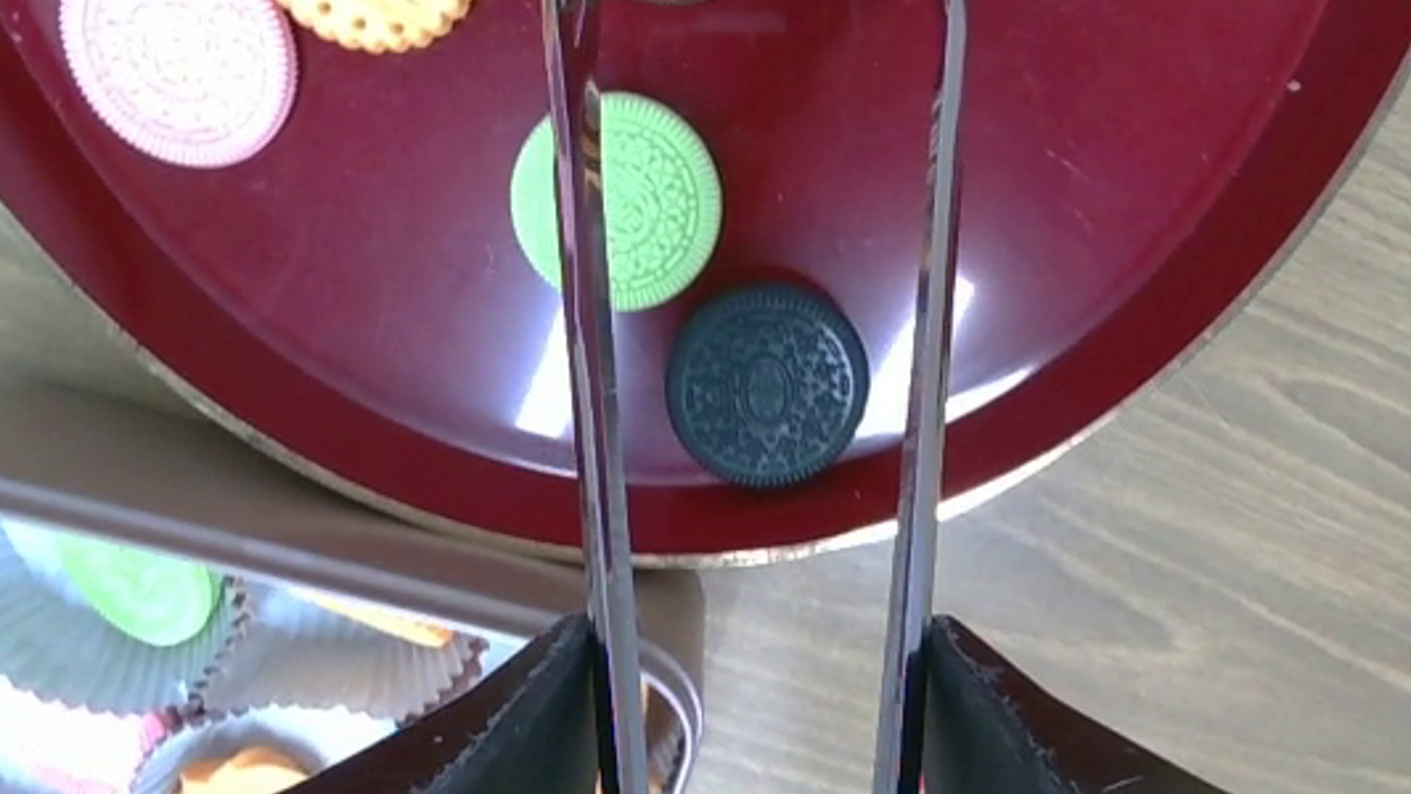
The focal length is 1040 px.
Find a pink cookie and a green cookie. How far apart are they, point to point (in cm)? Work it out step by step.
Pink cookie: at (176, 41), depth ~ 20.0 cm
Green cookie: at (157, 599), depth ~ 24.0 cm
Offset in the image plane ~ 11.4 cm
Depth offset = 24.0 - 20.0 = 4.0 cm
Straight-line distance = sqrt(offset in the image plane**2 + depth offset**2) = sqrt(11.4**2 + 4.0**2) = 12.1 cm
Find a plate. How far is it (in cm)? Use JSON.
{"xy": [1182, 75], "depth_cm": 21.5}
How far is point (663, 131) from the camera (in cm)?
20.9
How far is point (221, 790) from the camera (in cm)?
26.6
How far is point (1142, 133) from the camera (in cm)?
21.9
